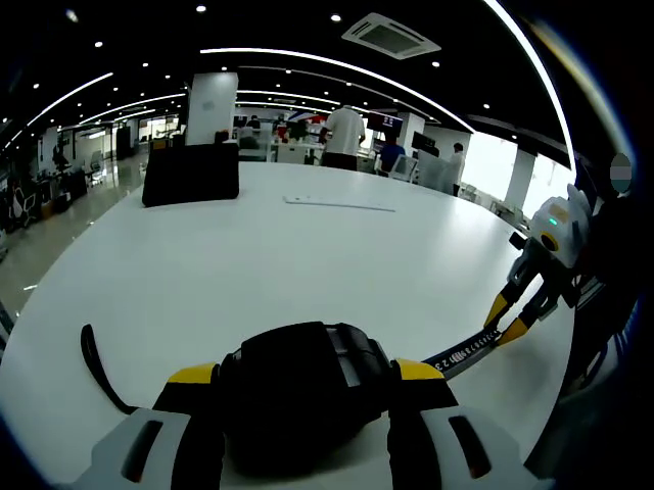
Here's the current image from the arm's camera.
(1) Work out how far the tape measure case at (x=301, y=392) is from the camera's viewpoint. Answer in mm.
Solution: 65 mm.
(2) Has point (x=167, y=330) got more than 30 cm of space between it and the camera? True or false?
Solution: False.
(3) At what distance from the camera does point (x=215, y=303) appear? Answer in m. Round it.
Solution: 0.19 m.
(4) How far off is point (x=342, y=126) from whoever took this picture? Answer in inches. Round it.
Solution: 81 in.
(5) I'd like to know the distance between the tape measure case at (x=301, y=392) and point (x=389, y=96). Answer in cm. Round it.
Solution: 637 cm.
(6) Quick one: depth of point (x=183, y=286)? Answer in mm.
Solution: 193 mm.
